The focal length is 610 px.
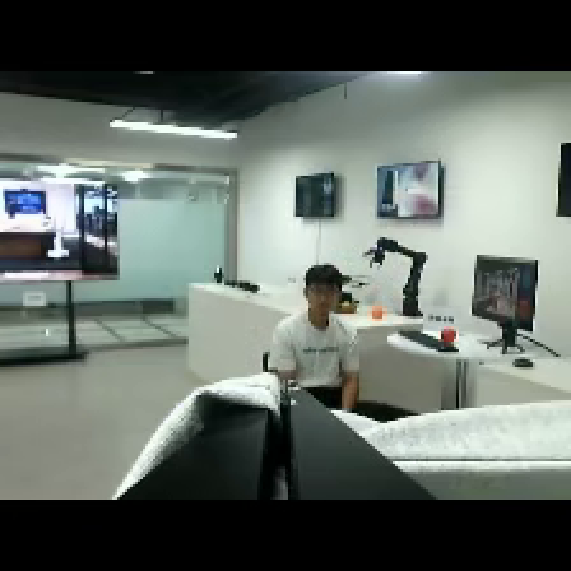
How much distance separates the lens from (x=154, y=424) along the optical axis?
291.8 centimetres
